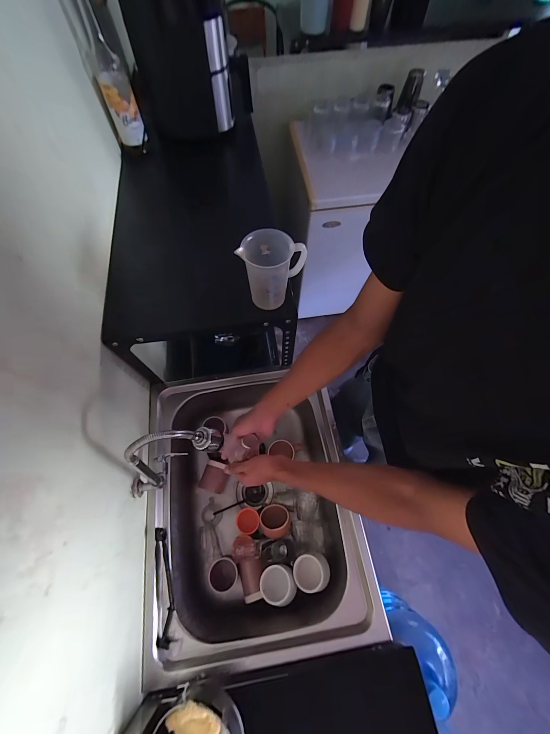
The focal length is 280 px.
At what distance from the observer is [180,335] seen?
588 millimetres

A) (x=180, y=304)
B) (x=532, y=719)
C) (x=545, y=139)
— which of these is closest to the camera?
(x=545, y=139)

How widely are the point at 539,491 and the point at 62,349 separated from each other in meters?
0.57

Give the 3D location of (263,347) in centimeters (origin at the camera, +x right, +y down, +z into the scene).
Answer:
(-3.8, -6.4, 90.2)

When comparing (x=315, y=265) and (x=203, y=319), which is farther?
(x=315, y=265)

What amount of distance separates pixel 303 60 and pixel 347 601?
187.3 cm

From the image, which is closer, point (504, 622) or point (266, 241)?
point (266, 241)

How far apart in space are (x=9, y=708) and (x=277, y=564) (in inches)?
19.23

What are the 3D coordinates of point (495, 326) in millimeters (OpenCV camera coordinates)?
(269, -49, 345)

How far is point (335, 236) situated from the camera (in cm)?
124.9

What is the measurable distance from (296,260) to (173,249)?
916 mm

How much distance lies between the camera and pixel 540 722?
1.12 m

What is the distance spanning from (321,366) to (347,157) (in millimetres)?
1051

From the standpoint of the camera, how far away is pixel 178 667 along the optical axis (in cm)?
53.8

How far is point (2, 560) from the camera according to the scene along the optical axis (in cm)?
29.8

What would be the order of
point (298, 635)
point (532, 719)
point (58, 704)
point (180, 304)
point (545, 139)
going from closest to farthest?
point (545, 139) < point (58, 704) < point (298, 635) < point (180, 304) < point (532, 719)

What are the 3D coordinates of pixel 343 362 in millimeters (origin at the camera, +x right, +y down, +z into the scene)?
(120, -9, 493)

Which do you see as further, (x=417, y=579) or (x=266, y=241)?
(x=417, y=579)

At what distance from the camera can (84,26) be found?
58.3 cm

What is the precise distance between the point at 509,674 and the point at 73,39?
2436 millimetres

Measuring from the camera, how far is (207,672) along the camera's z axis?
0.54 meters

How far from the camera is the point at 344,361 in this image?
19.34 inches

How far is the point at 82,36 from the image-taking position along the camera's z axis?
1.943ft
